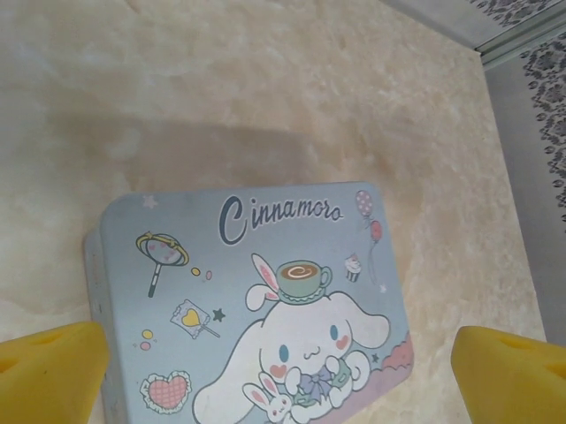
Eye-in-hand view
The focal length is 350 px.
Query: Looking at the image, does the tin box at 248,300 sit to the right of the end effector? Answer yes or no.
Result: No
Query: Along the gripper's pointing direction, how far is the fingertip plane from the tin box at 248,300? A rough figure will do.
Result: 58 mm
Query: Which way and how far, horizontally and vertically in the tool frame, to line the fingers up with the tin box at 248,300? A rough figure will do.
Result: Left: 15 mm, then down: 35 mm
